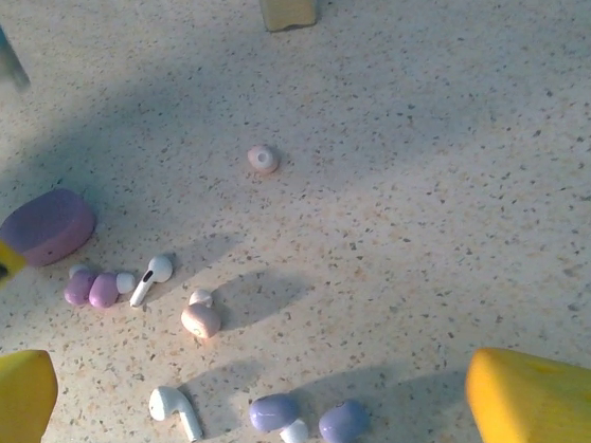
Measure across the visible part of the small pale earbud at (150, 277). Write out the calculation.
Physical span ≈ 3.0 cm
Edge pixels: (130, 298), (168, 260)
Apparent span = √((168 − 130)² + (298 − 260)²) = 54 px
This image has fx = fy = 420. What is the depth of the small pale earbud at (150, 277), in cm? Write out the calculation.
Depth = focal length × physical span / apparent span = 420 × 3.0 / 54 = 23.3 cm
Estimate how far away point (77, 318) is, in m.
0.25
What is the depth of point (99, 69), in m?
0.37
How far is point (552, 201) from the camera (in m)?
0.21
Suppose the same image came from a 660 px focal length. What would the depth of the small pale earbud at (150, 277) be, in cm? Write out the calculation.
Depth = focal length × physical span / apparent span = 660 × 3.0 / 54 = 36.7 cm
